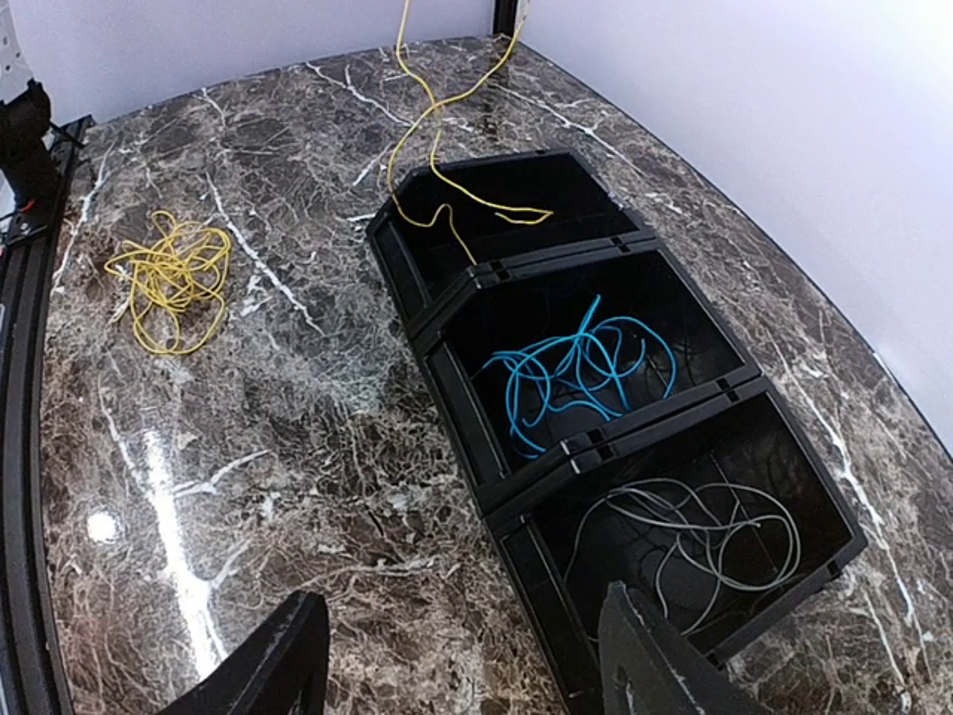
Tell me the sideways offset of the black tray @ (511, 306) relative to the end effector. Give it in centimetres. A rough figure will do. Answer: 3 right
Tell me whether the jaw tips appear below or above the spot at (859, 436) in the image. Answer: below
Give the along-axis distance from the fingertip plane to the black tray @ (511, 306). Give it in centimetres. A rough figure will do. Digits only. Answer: 24
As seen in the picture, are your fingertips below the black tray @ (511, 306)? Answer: yes
